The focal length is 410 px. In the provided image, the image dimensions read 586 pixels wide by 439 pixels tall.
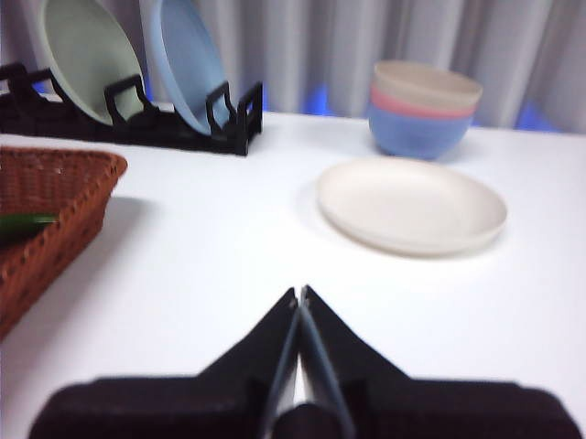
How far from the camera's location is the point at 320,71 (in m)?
0.76

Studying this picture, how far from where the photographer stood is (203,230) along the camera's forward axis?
417 millimetres

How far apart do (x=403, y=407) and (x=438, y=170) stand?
499 mm

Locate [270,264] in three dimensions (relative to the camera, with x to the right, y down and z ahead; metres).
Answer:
(-0.027, 0.042, 0.374)

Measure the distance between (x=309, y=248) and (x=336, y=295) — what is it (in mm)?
71

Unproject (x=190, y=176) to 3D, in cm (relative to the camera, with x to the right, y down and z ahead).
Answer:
(-13.9, -5.4, 52.4)

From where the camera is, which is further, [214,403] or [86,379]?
[86,379]

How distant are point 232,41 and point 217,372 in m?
0.72

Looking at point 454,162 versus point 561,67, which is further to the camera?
point 561,67

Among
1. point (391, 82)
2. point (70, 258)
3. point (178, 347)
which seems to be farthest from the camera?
point (391, 82)

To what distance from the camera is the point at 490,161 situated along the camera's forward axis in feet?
2.06

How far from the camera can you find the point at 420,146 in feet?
1.85

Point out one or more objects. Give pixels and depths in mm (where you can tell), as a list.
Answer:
- cucumber (23, 224): 343 mm
- basket (50, 215)
- cream plate (412, 204): 479 mm

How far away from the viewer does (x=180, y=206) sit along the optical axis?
0.46 m

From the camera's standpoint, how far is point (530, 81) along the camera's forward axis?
72.0cm

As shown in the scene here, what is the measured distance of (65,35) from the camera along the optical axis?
21.90 inches

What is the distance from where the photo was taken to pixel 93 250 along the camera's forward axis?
0.38 metres

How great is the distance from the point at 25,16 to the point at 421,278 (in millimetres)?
791
